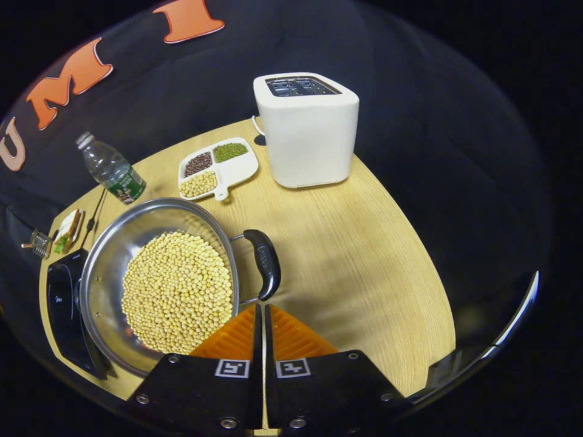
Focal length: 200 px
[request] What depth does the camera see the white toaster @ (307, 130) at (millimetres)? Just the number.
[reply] 214
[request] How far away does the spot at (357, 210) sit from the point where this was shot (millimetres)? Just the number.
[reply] 268
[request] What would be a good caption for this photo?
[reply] A robot gripper reaches over a wooden table set with a pan of pale yellow beans, a divided dish and a white appliance.
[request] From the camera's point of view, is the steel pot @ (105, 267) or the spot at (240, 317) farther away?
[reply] steel pot @ (105, 267)
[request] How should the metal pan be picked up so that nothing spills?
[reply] Grip it firmly by the black handle and keep it level as you lift.
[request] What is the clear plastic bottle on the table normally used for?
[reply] It is normally used for holding a drink, such as water.
